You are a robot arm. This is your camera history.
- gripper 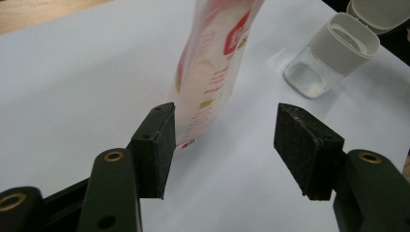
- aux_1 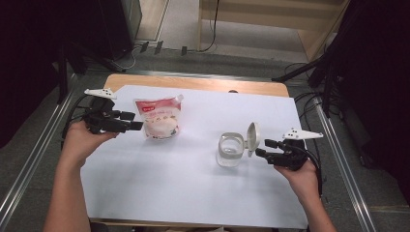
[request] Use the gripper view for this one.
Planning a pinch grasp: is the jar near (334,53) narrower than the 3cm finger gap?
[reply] no
